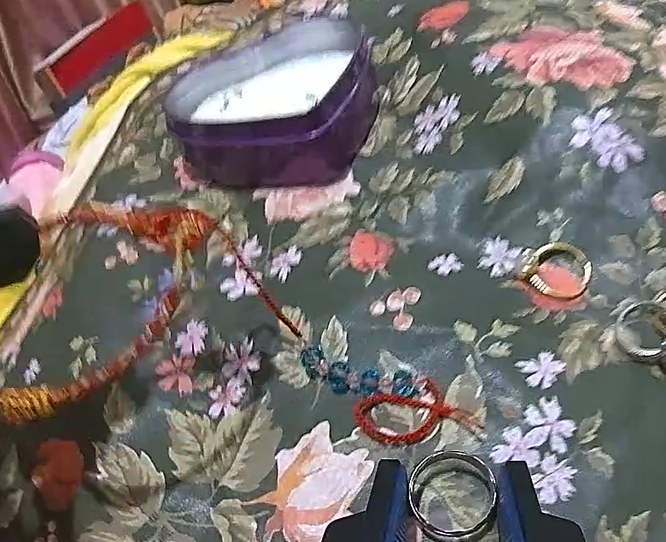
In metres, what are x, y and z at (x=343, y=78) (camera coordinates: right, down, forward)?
(0.001, -0.077, 0.196)

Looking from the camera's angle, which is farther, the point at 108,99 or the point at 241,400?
the point at 108,99

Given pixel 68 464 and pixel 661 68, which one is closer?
pixel 68 464

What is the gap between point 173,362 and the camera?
0.17 m

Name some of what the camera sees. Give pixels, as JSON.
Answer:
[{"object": "teal-beaded red cord bracelet", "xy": [373, 393]}, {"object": "gold ring", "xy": [557, 273]}, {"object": "plain silver ring", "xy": [453, 495]}]

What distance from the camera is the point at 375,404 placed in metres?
0.14

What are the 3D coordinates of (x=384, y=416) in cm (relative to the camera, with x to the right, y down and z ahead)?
(1.4, 4.0, 13.8)

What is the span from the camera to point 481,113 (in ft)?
0.64

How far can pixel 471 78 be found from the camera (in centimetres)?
20.7

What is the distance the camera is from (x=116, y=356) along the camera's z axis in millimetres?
171

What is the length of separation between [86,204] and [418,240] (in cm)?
23.5

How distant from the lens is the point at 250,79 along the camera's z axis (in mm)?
244

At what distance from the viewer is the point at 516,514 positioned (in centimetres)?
8.9

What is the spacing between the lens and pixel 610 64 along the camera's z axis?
188 mm

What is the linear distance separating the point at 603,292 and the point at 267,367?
0.361 feet

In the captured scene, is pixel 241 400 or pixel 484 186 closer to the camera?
pixel 241 400

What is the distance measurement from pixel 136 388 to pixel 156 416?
0.01m

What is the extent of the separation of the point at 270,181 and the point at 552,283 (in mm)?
118
